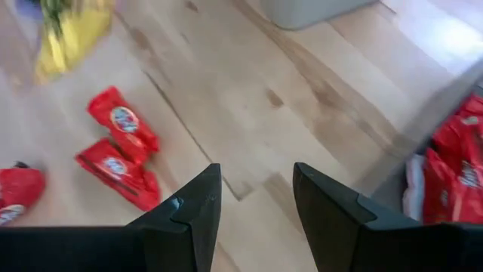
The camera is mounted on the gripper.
Question: How far would my fingertips travel in a straight line to get to the yellow packet at (69, 41)?
Answer: around 4.4 inches

Question: Does reaching the red candy at (123, 174) mean moving the hand left or right?
Answer: left

Question: How far ahead of the fingertips, along the approach axis, is the red candy at (123, 174)?
Answer: around 3.4 inches

